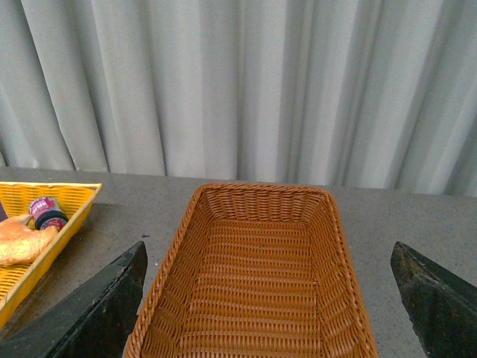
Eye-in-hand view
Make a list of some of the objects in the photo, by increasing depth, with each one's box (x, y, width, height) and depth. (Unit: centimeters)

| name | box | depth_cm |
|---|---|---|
| yellow basket | [0, 182, 101, 146] | 37.4 |
| orange plush toy | [0, 214, 57, 52] | 43.5 |
| brown wicker basket | [126, 183, 251, 175] | 43.9 |
| gray curtain | [0, 0, 477, 195] | 62.0 |

